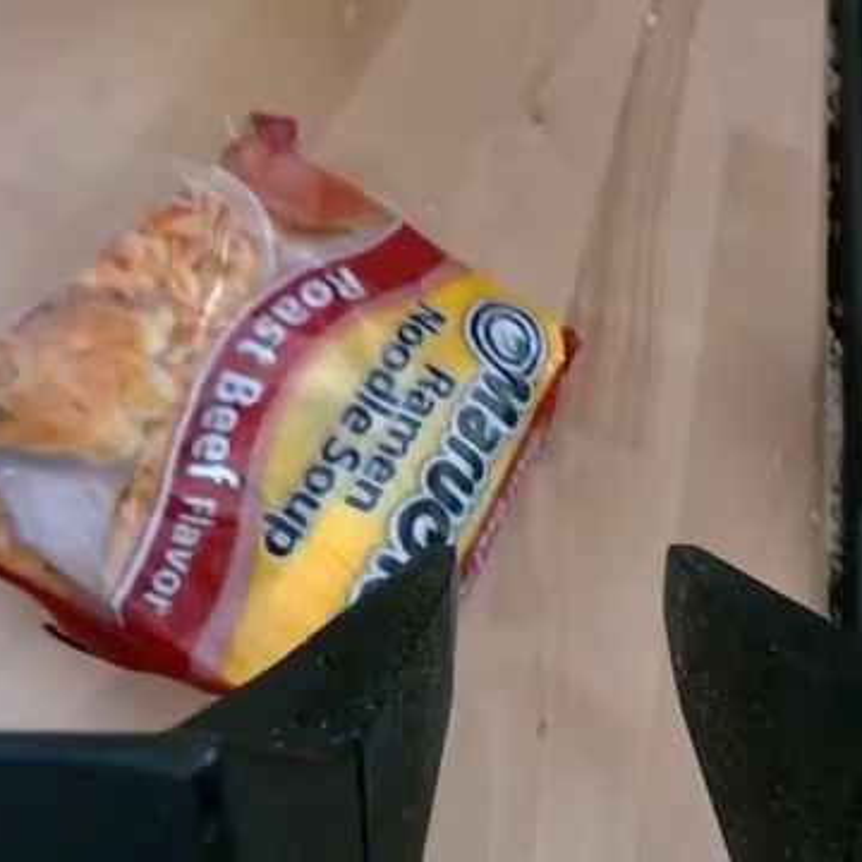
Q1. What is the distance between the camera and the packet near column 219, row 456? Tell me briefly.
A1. Somewhere near 0.157 m.

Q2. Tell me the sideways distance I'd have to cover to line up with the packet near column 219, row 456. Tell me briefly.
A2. Looks like 0.064 m left.

